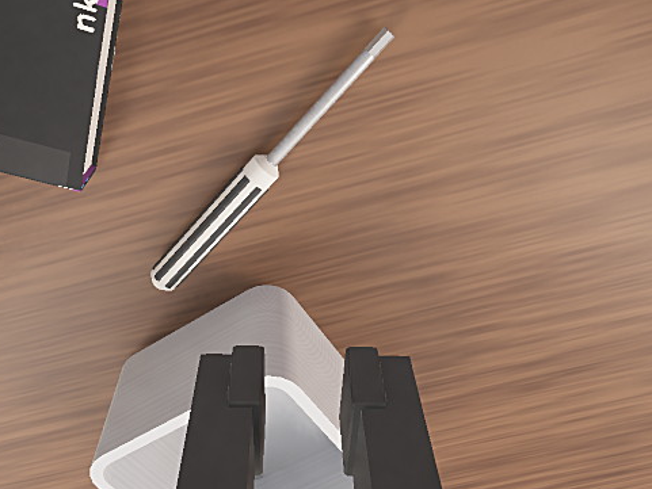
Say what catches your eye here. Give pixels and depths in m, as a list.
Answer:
- bin (294, 446): 0.303 m
- screwdriver (251, 183): 0.207 m

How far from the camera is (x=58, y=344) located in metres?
0.254

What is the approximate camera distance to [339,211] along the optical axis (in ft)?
0.763

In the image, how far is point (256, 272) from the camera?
24.4 centimetres

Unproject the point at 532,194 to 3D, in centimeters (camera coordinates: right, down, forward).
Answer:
(8.9, -2.2, 23.8)

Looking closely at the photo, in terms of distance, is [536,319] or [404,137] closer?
[404,137]

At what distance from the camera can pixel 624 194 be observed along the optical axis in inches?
9.56

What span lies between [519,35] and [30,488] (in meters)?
0.344

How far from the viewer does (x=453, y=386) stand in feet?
0.966

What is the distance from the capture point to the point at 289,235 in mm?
236

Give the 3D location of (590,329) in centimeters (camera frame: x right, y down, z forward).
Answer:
(13.2, 4.3, 28.3)

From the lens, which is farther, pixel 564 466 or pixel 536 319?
pixel 564 466

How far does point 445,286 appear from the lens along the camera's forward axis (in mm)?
259

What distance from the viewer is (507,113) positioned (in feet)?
0.714

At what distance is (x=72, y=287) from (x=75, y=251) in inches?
0.80

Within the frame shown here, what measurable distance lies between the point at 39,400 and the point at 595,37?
303 millimetres

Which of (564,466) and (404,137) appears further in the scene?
(564,466)

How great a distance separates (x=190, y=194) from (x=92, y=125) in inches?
1.87
